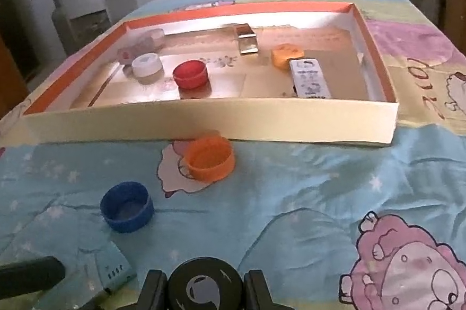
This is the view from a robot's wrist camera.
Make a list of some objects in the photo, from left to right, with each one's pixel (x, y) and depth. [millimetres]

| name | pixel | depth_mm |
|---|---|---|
| blue bottle cap | [126, 207] | 192 |
| white bottle cap | [148, 64] | 300 |
| red bottle cap | [189, 74] | 270 |
| orange bottle cap | [211, 158] | 200 |
| small metal object | [246, 37] | 284 |

